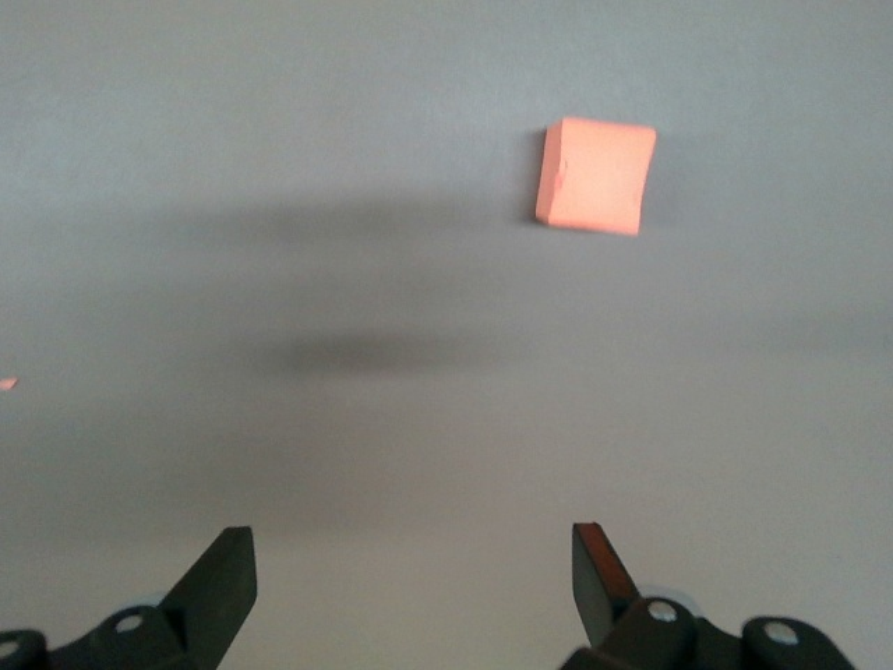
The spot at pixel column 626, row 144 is 4 centimetres above the table.
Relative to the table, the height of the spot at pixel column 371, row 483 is 0 centimetres.
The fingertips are 27 centimetres off the table.
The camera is 41 centimetres above the table.
